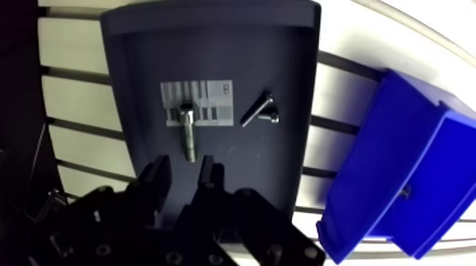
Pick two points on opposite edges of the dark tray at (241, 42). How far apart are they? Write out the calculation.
Actual size ≈ 12.4 cm
Edges: (118, 111), (309, 111)
Size in pixels = 309 - 118 = 191 px
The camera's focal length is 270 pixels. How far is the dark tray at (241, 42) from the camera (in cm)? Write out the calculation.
Distance = focal length * actual size / size in pixels = 270 * 12.4 / 191 = 17.5 cm
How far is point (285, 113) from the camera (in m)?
0.192
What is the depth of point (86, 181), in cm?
24.8
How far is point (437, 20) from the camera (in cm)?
15.1
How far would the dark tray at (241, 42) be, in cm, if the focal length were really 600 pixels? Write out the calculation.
Distance = focal length * actual size / size in pixels = 600 * 12.4 / 191 = 39.0 cm
